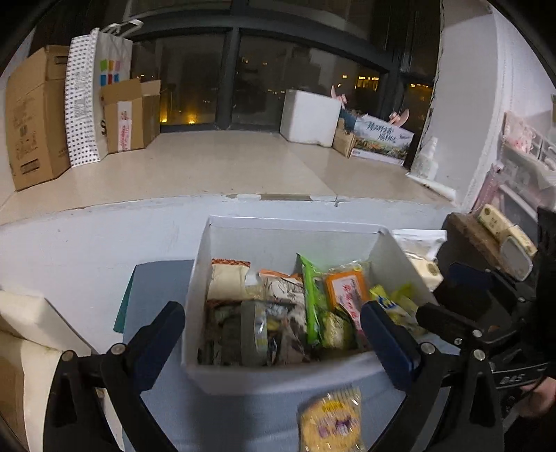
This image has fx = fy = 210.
| more distant of the spot at column 347, row 173 / the spot at column 399, row 160 | the spot at column 399, row 160 |
| camera depth of the spot at column 410, row 353 | 6.2cm |
| closer one (the spot at column 265, row 273, the spot at column 264, row 406) | the spot at column 264, row 406 |
